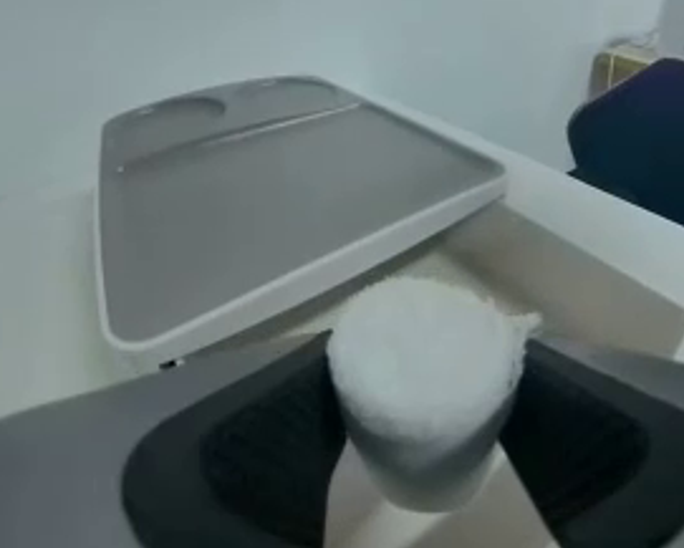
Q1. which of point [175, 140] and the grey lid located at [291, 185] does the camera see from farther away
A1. Point [175, 140].

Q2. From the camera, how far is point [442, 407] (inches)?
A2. About 3.1 in.

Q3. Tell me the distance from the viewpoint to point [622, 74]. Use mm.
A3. About 804 mm.

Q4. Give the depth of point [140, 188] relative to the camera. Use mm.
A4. About 199 mm.

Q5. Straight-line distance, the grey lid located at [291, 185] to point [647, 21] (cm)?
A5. About 165.1 cm.

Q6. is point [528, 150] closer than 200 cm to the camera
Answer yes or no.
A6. Yes.

